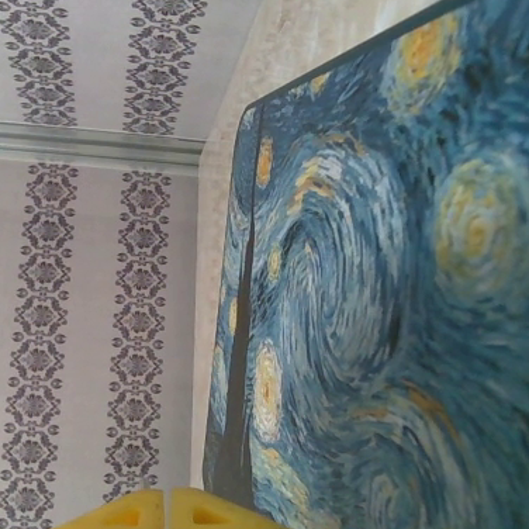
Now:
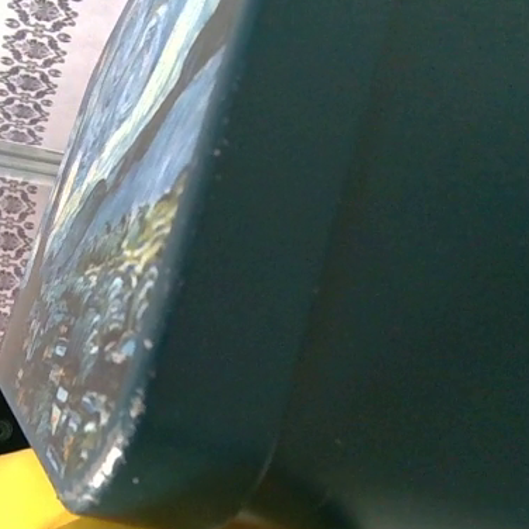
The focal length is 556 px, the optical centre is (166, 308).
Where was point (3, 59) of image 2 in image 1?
[130, 58]
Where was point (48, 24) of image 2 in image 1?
[175, 18]
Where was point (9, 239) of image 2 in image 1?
[144, 236]
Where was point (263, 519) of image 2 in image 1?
on the gripper
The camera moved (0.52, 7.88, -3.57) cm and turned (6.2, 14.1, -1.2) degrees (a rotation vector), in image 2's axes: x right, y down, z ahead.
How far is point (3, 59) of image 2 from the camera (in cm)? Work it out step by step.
Match in image 1: (130, 58)
Lens distortion: small
Corrected for the turn = (130, 58) rotated by (-6.2, -14.1, 1.2) degrees = (-3, 116)
Shift in y = 116 - 59 = 57 px
Pixels from centre = 116 - 308 = -192 px
Depth = (focal length * move down - pixels from centre * move ahead) / shift = (556 * 7.88 - (-192) * (-3.57)) / 57 = (4381.28 - 685.44) / 57 = 3695.84 / 57 = 64.8 cm
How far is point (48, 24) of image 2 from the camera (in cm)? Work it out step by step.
Match in image 1: (175, 18)
Lens distortion: small
Corrected for the turn = (175, 18) rotated by (-6.2, -14.1, 1.2) degrees = (44, 84)
Shift in y = 84 - 24 = 60 px
Pixels from centre = 84 - 308 = -224 px
Depth = (focal length * move down - pixels from centre * move ahead) / shift = (556 * 7.88 - (-224) * (-3.57)) / 60 = (4381.28 - 799.68) / 60 = 3581.6 / 60 = 59.7 cm
